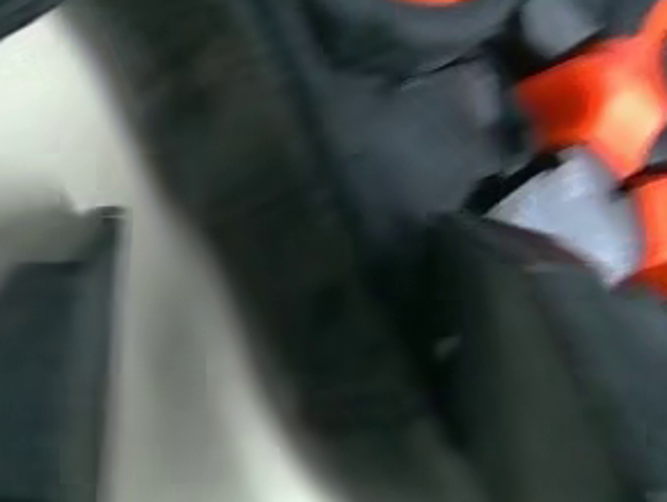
Input: Tell me how far into the scene the surface at (x=482, y=209) sits, measured from the camera. Give it in centimeters. Tell me briefly.
Output: Roughly 12.6 cm from the viewpoint.
Input: Along the viewing direction, how far away is the surface at (x=225, y=326), in centimeters? Tell me briefly.
Output: About 11.9 cm.
Input: Which of the surface at (x=5, y=147) or the surface at (x=475, y=99) is the shorter distance from the camera? Answer in a sentence.
Output: The surface at (x=5, y=147) sits closer.
Input: Determine whether the surface at (x=312, y=182) is positioned at a distance of less than 15 cm from the camera. Return a boolean.
Output: True
Input: How far back from the lens is the surface at (x=523, y=294), in centimeters? Tell me briefly.
Output: Roughly 9.2 cm from the viewpoint.
